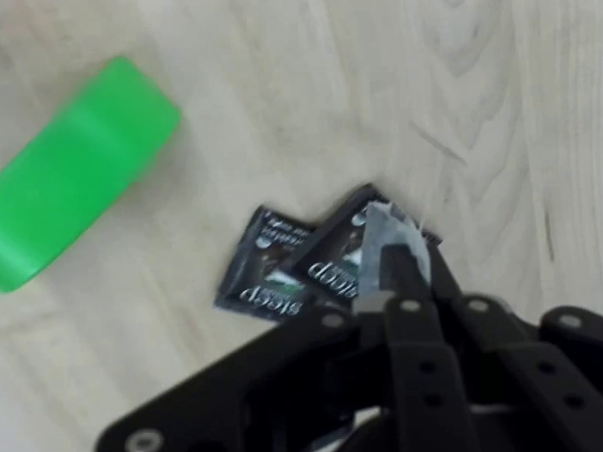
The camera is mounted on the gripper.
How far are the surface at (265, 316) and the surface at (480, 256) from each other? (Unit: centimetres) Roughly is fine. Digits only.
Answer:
14
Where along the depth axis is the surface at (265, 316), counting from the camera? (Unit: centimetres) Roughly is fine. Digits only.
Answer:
35
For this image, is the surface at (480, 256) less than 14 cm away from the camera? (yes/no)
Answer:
no
